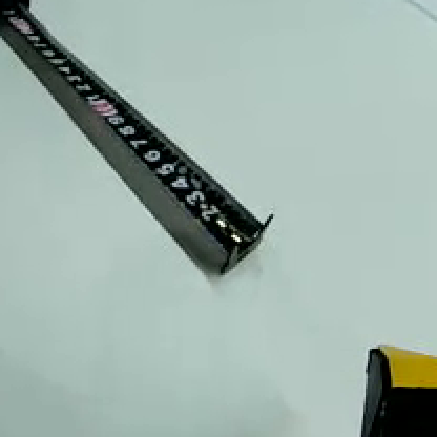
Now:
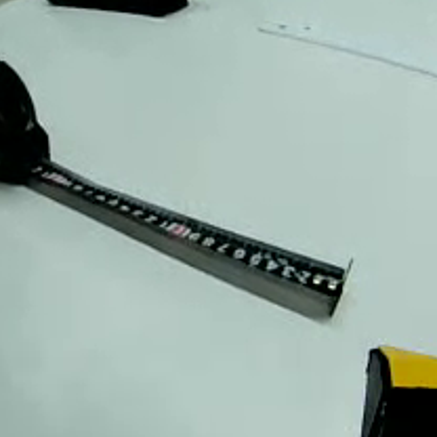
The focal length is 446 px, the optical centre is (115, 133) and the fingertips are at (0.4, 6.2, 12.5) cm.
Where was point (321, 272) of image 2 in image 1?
[232, 215]
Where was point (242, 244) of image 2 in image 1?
[161, 147]
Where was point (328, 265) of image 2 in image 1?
[245, 211]
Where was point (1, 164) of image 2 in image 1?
out of view
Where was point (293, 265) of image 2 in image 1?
[204, 193]
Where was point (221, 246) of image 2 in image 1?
[137, 141]
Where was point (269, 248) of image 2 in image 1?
[188, 164]
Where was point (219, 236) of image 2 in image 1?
[142, 129]
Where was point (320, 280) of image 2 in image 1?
[225, 224]
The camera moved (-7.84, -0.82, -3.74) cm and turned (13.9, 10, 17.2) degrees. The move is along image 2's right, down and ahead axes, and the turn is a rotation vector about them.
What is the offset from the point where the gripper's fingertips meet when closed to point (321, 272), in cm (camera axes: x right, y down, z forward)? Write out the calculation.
In image 1: (232, 215)
Lens distortion: too large to triangulate
Depth ~ 21.4 cm
Right of the camera ~ 11.1 cm
Down from the camera ~ 7.5 cm
Offset = (right, down, depth) - fingertips = (11.1, 7.5, 21.4) - (0.4, 6.2, 12.5) = (10.7, 1.3, 8.9) cm
Between the fingers? no
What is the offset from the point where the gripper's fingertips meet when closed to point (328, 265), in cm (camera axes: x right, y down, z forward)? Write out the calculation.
In image 1: (245, 211)
Lens distortion: too large to triangulate
Depth ~ 21.6 cm
Right of the camera ~ 11.7 cm
Down from the camera ~ 7.2 cm
Offset = (right, down, depth) - fingertips = (11.7, 7.2, 21.6) - (0.4, 6.2, 12.5) = (11.3, 1.0, 9.1) cm
Between the fingers? no
